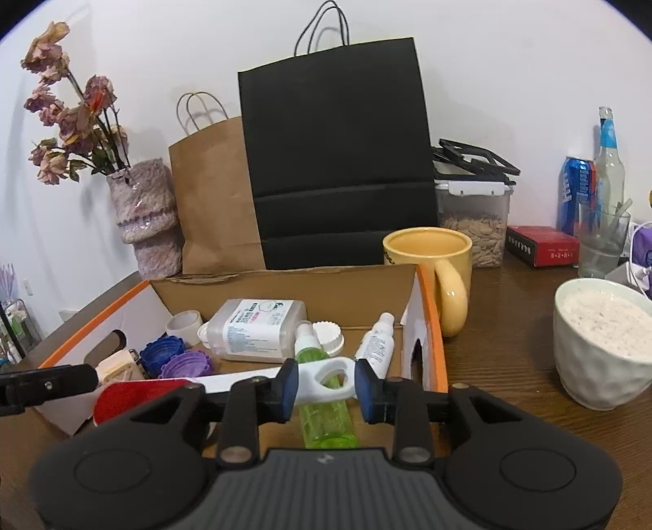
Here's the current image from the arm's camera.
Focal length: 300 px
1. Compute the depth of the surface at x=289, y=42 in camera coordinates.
The estimated depth of the surface at x=289, y=42 from the camera is 38.2 centimeters.
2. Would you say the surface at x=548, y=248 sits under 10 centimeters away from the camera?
No
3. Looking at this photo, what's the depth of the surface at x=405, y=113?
The range from the camera to the surface at x=405, y=113 is 31.7 centimeters.
